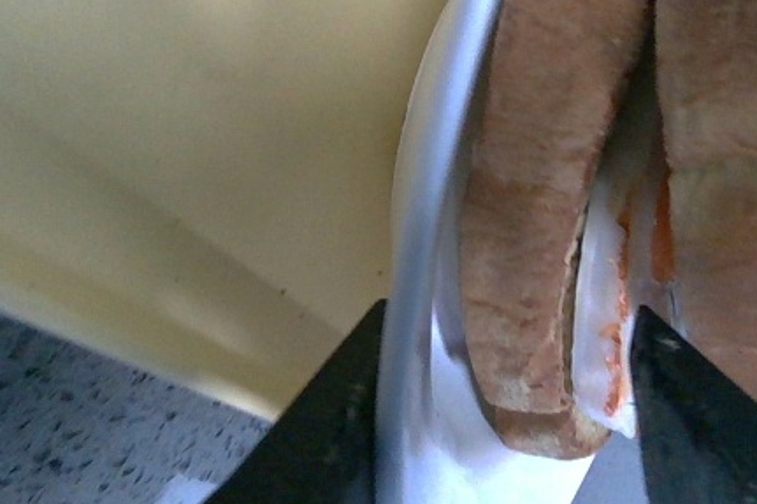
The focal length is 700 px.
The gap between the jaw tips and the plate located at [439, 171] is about 4 centimeters.
